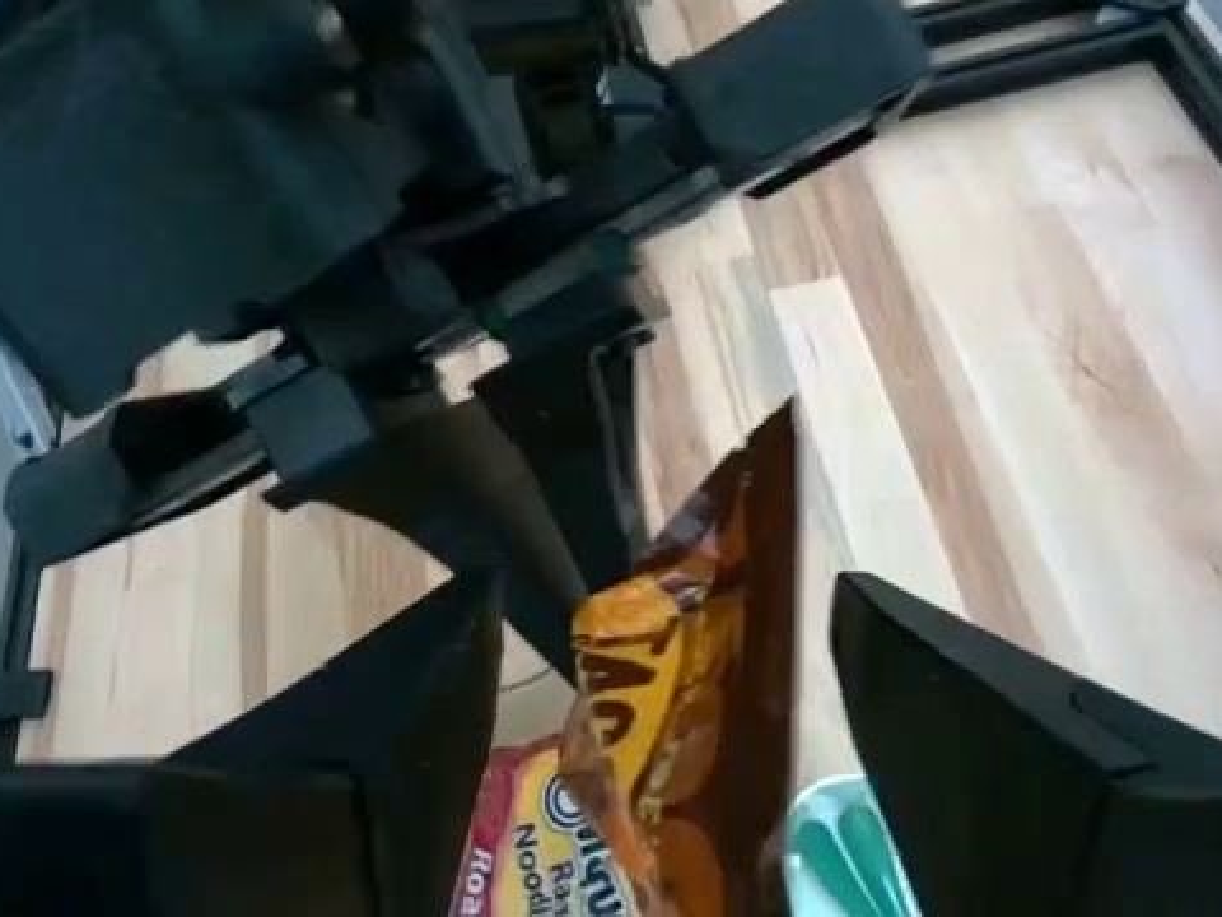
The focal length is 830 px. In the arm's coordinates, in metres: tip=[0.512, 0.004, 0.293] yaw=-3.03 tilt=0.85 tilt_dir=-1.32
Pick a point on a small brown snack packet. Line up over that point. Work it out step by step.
Small brown snack packet: at (640, 717)
Going straight down, the gripper lands at: (687, 660)
Offset right in the picture: about -0.009 m
Offset up in the picture: about -0.007 m
Picture right, in the arm's axes = (cos(yaw), sin(yaw)) = (cos(-3.03), sin(-3.03)) = (-0.994, -0.111)
Picture up, in the arm's axes = (-sin(yaw), cos(yaw)) = (0.111, -0.994)
Move = offset right * picture right + offset up * picture up = -0.009 * (-0.994, -0.111) + (-0.007) * (0.111, -0.994) = (0.008, 0.008) m
Target = tip + move = (0.512, 0.004) + (0.008, 0.008) = (0.520, 0.012) m
Distance to move = sqrt(0.008^2 + 0.008^2) = 0.011 m
Lined up already (within 0.02 m)? 0.011 < 0.02, so yes
